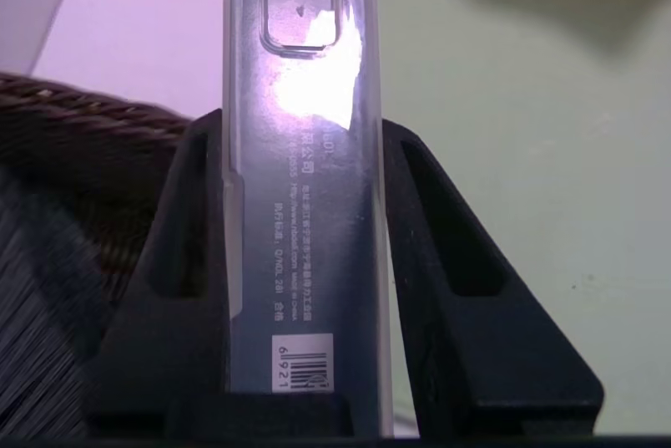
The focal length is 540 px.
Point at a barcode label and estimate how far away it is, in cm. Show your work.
Position in the image: (304, 371)
Edge pixels: (272, 363), (332, 363)
Size in pixels = 332 - 272 = 60 px
Physical size: about 1.2 cm
Distance from the camera = focal length * physical size / size in pixels = 540 * 1.2 / 60 = 10.8 cm
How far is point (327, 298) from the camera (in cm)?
10.8
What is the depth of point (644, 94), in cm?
28.6
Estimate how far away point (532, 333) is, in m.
0.073
